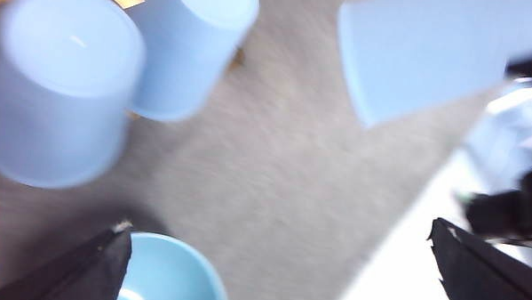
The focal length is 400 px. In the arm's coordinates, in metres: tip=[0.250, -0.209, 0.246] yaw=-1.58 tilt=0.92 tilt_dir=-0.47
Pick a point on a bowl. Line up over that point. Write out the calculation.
Bowl: at (170, 296)
Where the gripper would land: (136, 287)
Error right in the image ≈ 0.023 m
Error up in the image ≈ -0.006 m
Image right, in the arm's axes = (cos(yaw), sin(yaw)) = (cos(-1.58), sin(-1.58)) = (-0.009, -1.000)
Image up, in the arm's axes = (-sin(yaw), cos(yaw)) = (1.000, -0.009)
Move = error right * image right + error up * image up = 0.023 * (-0.009, -1.000) + (-0.006) * (1.000, -0.009) = (-0.006, -0.023) m
Goal = tip + move = (0.250, -0.209) + (-0.006, -0.023) = (0.244, -0.232) m
Length of the move = sqrt((-0.006)^2 + (-0.023)^2) = 0.024 m
Lined up already (within 0.02 m)? 0.024 >= 0.02, so no
